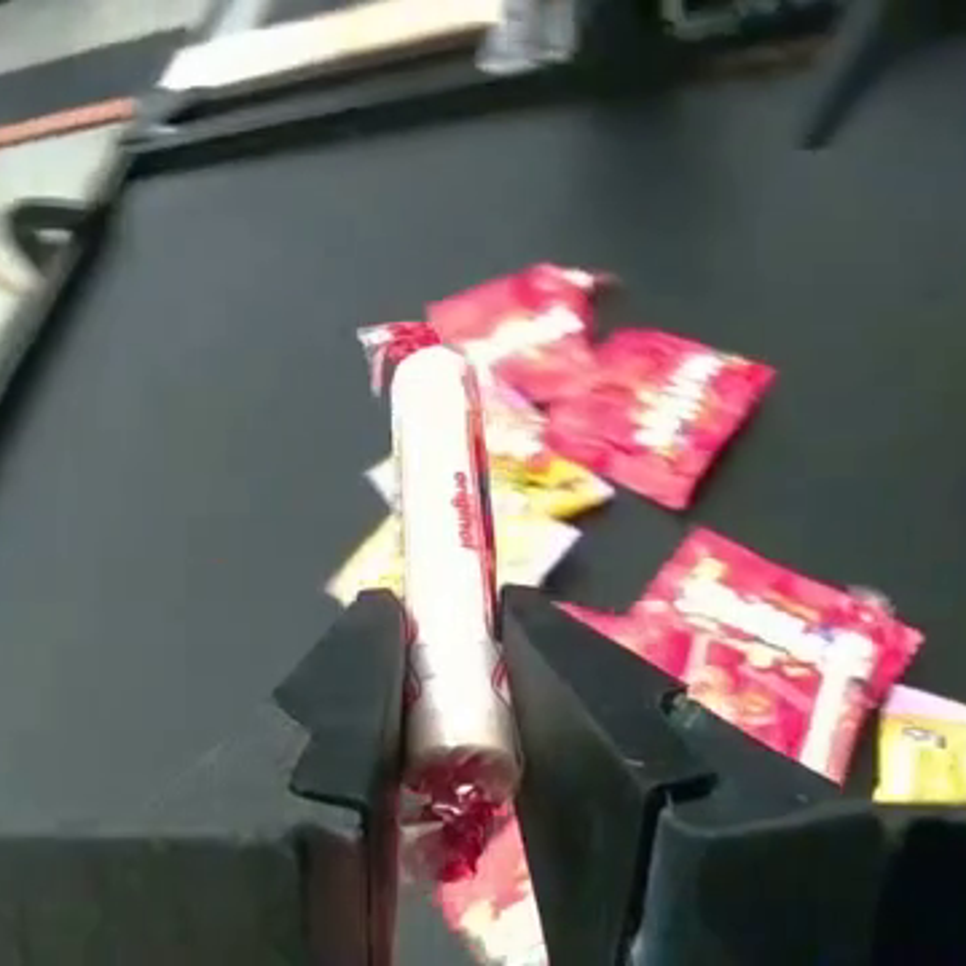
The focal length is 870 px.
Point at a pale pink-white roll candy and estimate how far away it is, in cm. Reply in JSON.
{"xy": [460, 739], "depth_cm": 8.5}
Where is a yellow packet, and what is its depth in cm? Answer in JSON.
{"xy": [961, 755], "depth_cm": 25.9}
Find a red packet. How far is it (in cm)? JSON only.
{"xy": [664, 403], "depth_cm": 37.4}
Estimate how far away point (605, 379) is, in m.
0.393
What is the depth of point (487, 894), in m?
0.287
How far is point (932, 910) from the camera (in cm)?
3.5
